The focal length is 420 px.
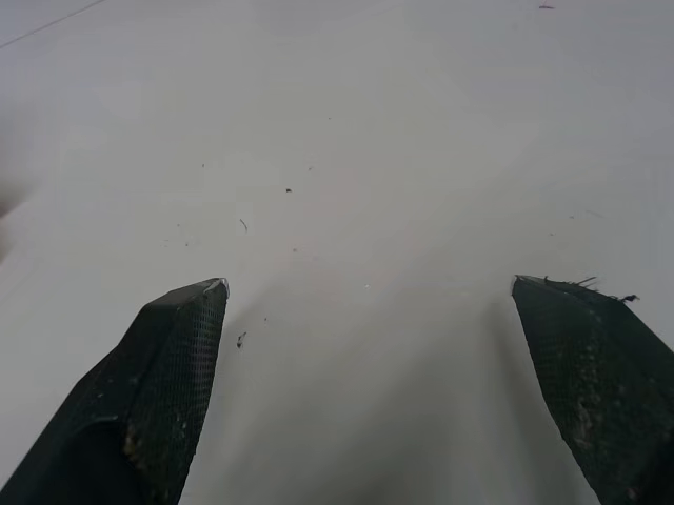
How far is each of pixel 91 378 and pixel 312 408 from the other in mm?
57

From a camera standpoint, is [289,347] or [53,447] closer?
[53,447]

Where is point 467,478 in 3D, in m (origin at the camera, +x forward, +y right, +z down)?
(0.093, 0.029, 0.050)

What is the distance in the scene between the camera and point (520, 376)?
10.5 centimetres

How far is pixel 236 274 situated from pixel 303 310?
2.7cm

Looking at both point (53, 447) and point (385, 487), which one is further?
point (385, 487)

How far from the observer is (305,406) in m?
0.107

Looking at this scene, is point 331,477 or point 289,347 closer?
point 331,477

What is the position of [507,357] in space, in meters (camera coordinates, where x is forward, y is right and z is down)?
(0.108, 0.044, 0.027)

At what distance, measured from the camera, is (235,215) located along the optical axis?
0.149 meters

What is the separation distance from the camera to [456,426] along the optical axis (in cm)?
10.0

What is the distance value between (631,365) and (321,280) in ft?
0.273

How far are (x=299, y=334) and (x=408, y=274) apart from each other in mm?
37

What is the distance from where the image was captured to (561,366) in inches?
3.15

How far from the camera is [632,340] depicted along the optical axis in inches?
2.59

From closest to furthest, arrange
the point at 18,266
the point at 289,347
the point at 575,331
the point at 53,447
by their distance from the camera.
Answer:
the point at 53,447, the point at 575,331, the point at 289,347, the point at 18,266

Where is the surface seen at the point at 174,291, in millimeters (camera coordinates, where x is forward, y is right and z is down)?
(88, -34, 8)

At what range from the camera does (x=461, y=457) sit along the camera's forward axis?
0.096 m

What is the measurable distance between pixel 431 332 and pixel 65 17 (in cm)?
30.4

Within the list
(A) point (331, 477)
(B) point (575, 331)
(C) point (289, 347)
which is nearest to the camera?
(B) point (575, 331)

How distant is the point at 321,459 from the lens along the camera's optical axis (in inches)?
3.92

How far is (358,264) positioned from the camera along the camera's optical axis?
13.0cm

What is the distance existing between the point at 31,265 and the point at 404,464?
144mm
